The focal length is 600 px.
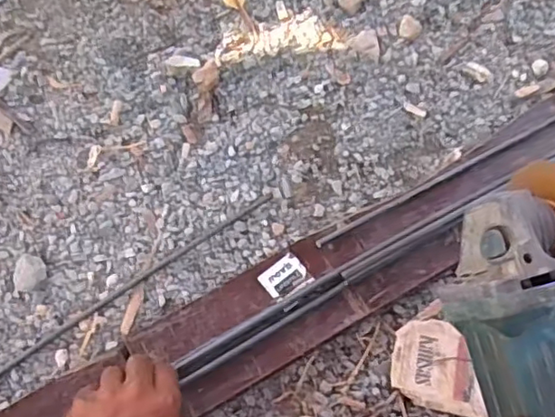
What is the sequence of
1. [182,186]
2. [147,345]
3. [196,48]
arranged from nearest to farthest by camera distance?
[147,345] → [182,186] → [196,48]

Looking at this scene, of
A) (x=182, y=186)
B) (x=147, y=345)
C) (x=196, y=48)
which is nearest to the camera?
(x=147, y=345)

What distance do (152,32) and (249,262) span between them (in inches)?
10.93

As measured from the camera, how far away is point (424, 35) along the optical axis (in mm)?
676

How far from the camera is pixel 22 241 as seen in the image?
56.5 centimetres

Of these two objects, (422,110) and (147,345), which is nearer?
(147,345)

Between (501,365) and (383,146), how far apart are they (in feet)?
0.953

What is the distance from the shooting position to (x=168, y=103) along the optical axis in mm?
626

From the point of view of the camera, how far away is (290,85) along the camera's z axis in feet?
2.122

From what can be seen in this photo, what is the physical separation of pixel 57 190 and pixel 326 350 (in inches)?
11.95

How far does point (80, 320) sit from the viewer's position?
53.9 centimetres

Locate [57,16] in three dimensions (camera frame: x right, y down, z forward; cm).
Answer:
(-24.1, -20.9, 65.8)

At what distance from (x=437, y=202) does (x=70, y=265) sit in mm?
351

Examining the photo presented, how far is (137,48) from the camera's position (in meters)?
0.648

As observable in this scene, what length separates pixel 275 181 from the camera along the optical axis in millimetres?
604

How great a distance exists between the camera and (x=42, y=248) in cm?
56.2

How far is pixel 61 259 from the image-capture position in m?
0.561

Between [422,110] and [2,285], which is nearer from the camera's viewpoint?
[2,285]

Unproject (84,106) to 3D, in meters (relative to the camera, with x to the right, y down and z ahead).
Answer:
(-0.200, -0.106, 0.620)

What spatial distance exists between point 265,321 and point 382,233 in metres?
0.137

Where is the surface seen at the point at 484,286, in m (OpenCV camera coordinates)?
(0.127, 0.049, 0.384)

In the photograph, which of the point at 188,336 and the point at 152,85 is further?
the point at 152,85

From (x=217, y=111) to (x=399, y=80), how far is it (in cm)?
19.2
